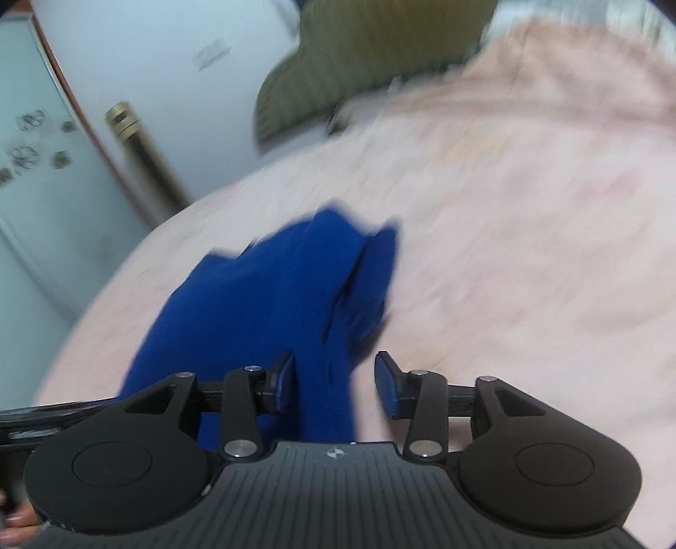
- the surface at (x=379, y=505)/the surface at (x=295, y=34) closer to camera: the surface at (x=379, y=505)
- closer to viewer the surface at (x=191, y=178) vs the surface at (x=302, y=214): the surface at (x=302, y=214)
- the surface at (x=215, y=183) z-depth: 57.1in
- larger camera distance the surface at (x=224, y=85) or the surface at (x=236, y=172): the surface at (x=236, y=172)
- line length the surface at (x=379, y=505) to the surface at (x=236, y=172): 62.7in
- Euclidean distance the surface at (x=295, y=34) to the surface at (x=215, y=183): 33.1in
